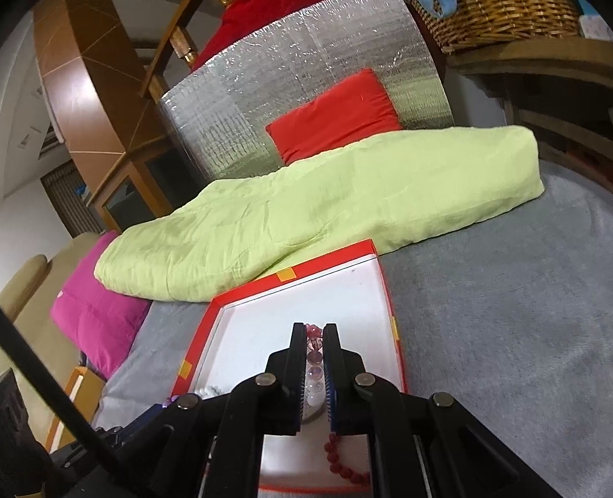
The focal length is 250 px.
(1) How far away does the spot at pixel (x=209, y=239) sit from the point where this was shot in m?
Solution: 0.419 m.
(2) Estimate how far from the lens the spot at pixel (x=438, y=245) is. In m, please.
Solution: 0.286 m.
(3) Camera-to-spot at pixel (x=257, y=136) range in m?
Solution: 0.865 m.
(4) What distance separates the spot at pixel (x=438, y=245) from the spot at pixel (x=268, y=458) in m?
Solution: 0.300 m.
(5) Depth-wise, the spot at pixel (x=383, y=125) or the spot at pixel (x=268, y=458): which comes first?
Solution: The spot at pixel (x=268, y=458).
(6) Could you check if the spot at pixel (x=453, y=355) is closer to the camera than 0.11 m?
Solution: No.
